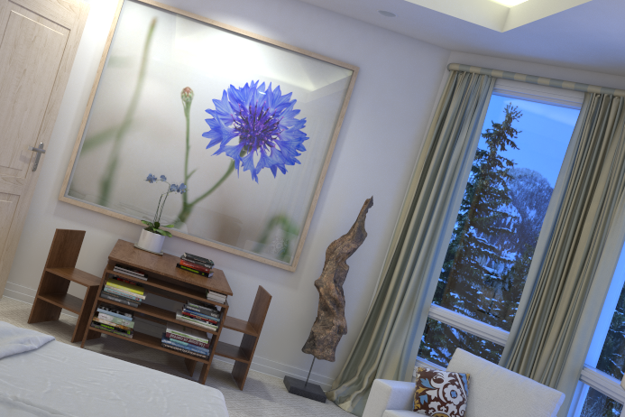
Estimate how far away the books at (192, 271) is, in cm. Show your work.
Opposite edges: (176, 265), (212, 275)
Real span ≈ 23.4 cm
Apparent span = √((212 − 176)² + (275 − 265)²) = 37 px
Focal length ≈ 800 px
Depth = focal length × real span / apparent span = 800 × 23.4 / 37 = 505.9 cm
